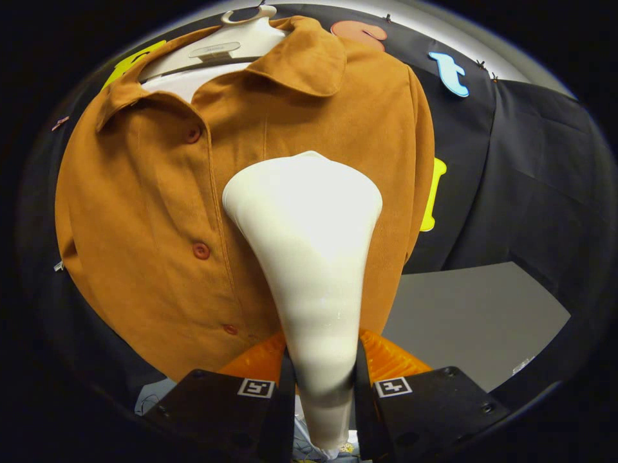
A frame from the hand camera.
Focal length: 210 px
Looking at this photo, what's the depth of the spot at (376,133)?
13.8 cm
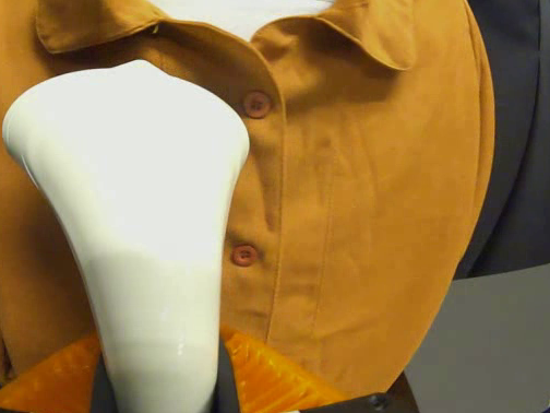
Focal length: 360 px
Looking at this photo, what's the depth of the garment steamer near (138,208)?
9.1 cm
